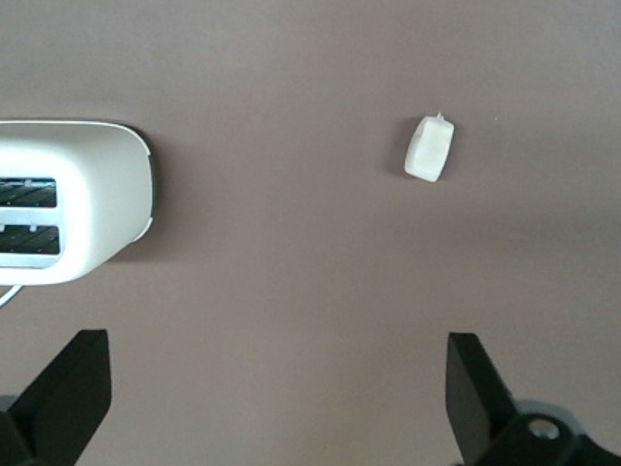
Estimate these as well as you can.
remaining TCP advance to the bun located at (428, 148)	43 cm
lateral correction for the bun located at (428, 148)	Right
